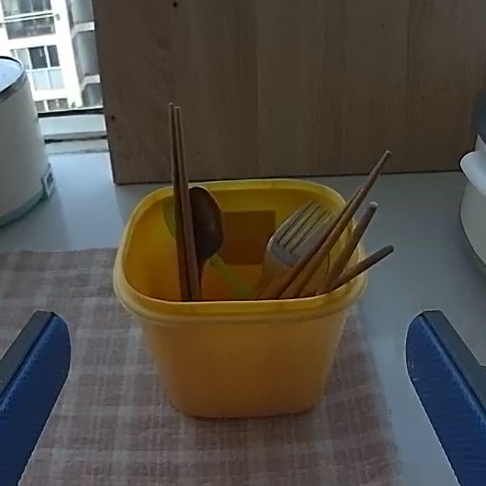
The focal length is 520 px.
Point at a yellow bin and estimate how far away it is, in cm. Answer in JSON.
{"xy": [227, 356], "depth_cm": 28.6}
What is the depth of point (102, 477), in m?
0.31
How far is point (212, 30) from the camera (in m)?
0.52
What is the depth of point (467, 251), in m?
0.48
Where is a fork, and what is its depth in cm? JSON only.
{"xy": [292, 240], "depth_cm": 33.8}
